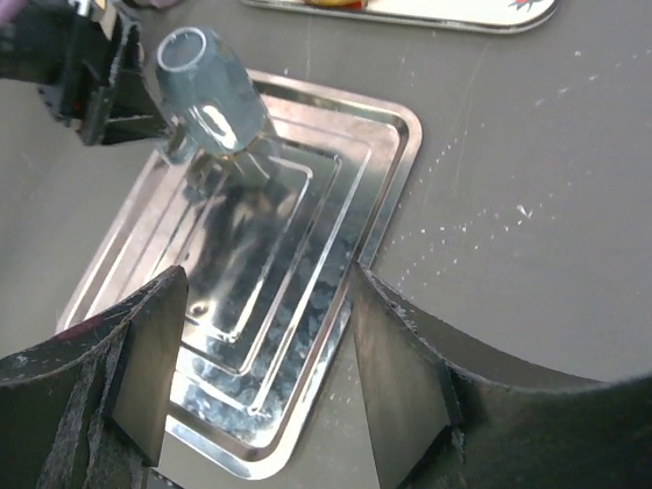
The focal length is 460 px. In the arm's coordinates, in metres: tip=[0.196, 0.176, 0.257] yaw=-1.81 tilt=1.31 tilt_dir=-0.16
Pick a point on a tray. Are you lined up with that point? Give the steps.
Tray: pixel (264, 254)
Spot straight below the gripper: (355, 361)
Error right in the image: about -0.077 m
Error up in the image: about 0.099 m
Image right, in the arm's axes = (cos(yaw), sin(yaw)) = (cos(-1.81), sin(-1.81)) = (-0.237, -0.972)
Image up, in the arm's axes = (-sin(yaw), cos(yaw)) = (0.972, -0.237)
Move = error right * image right + error up * image up = -0.077 * (-0.237, -0.972) + 0.099 * (0.972, -0.237) = (0.114, 0.051) m
New position = tip + move = (0.196, 0.176) + (0.114, 0.051) = (0.310, 0.227) m
Distance to move = sqrt(0.114^2 + 0.051^2) = 0.125 m
Lined up (within 0.02 m)? 0.125 >= 0.02, so no
